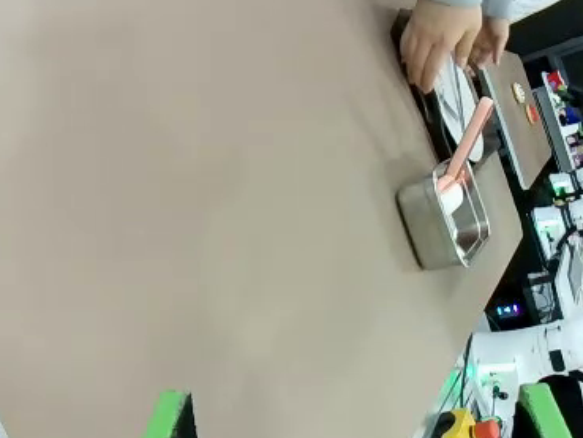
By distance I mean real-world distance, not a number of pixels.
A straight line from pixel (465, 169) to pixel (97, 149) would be 56 centimetres long.
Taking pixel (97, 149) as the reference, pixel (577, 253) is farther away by 218 centimetres.
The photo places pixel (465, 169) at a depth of 77 centimetres.
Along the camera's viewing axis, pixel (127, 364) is 31 centimetres out.
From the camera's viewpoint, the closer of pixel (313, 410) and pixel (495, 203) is pixel (313, 410).
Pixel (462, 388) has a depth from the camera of 104 centimetres.
